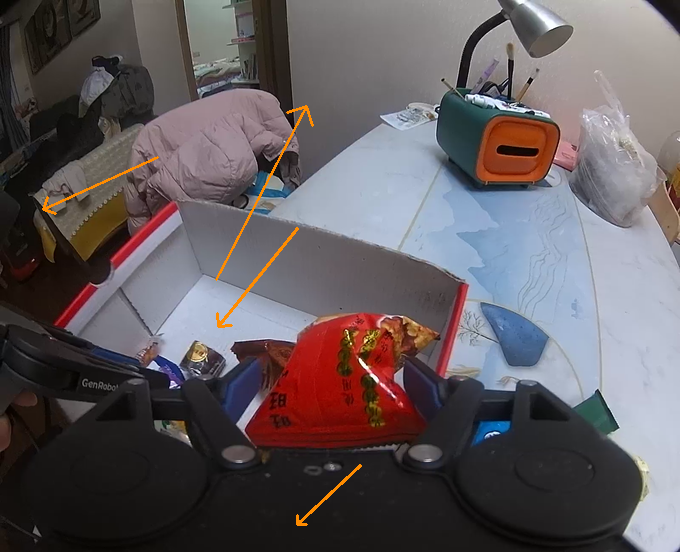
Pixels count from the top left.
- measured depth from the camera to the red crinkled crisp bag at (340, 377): 15.1 centimetres
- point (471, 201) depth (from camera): 45.6 centimetres
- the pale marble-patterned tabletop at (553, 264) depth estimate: 36.5 centimetres
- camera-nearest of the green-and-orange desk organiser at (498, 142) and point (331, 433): point (331, 433)
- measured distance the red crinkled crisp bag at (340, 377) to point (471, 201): 41.7 centimetres
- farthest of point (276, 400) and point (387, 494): point (276, 400)
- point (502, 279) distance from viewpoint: 34.8 centimetres
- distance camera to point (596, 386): 24.7 centimetres
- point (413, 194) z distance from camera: 46.3 centimetres
